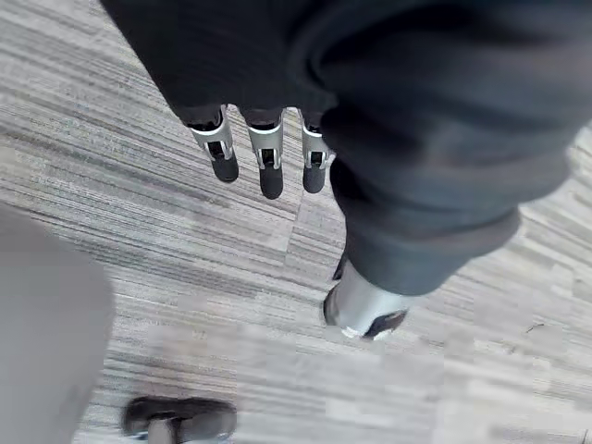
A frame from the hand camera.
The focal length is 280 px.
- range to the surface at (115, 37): 466 millimetres
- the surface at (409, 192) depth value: 85 millimetres
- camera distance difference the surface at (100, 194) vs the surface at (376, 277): 311 millimetres
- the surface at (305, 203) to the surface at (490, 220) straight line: 498 millimetres
